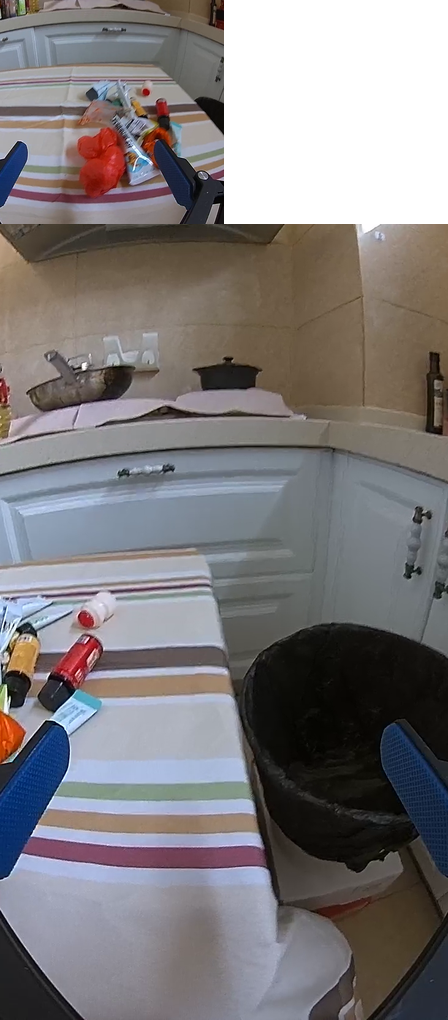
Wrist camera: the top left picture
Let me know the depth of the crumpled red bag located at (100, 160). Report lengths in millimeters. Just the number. 160
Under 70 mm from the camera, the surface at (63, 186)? no
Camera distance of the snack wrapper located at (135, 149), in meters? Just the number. 0.193
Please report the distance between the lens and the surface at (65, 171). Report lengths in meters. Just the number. 0.187
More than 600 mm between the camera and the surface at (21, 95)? no
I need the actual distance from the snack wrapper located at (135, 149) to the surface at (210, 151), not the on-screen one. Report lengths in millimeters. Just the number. 146
